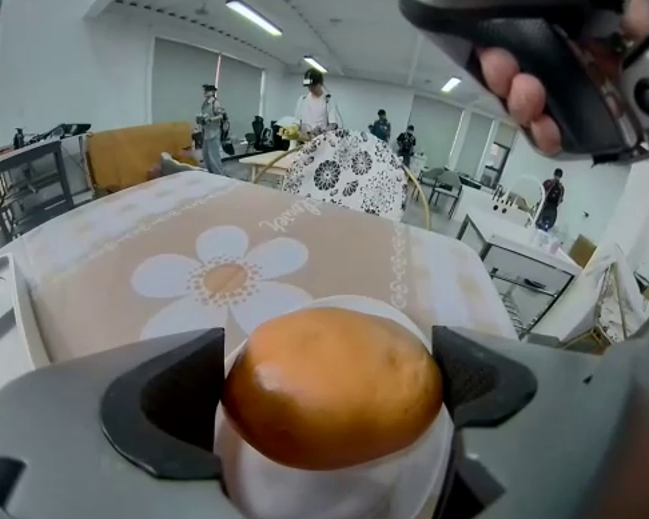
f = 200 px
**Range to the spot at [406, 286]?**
0.19 meters.

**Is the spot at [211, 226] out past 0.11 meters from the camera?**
Yes.

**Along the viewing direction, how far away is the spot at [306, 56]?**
2.76 meters.

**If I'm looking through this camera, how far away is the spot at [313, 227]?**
0.26 meters.

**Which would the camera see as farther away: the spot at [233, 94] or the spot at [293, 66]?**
The spot at [293, 66].

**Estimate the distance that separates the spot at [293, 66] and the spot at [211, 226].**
6.29 meters.

